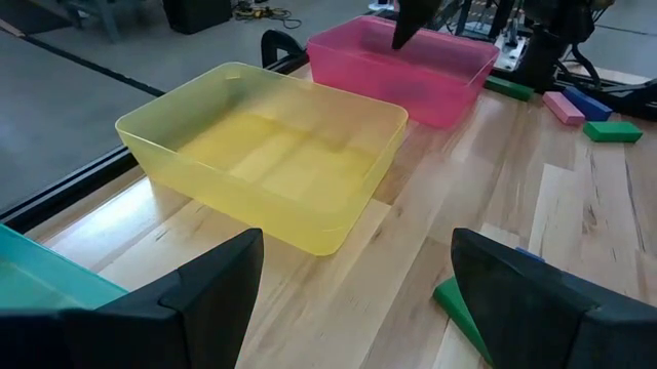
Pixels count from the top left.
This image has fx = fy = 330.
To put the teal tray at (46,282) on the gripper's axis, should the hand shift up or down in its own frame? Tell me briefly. You'd move down.
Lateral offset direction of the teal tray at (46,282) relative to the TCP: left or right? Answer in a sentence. To grasp the teal tray at (46,282), the jaws have to slide left.
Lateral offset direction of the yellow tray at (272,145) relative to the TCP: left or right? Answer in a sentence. To grasp the yellow tray at (272,145), the jaws have to slide left.
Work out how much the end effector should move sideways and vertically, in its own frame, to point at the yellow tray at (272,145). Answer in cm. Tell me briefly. You'd move 8 cm left and 4 cm down.
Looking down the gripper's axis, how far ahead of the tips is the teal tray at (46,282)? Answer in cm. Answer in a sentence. To be level with the teal tray at (46,282), the gripper must still advance 13 cm.
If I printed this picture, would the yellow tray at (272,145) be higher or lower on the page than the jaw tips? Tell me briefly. In the picture, the yellow tray at (272,145) appears higher than the jaw tips.
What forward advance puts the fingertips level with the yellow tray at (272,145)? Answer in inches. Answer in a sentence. Only counting the approach direction, the yellow tray at (272,145) is forward of the fingertip plane by 12 in.
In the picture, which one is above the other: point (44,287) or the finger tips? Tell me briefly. The finger tips appear above point (44,287) in the picture.
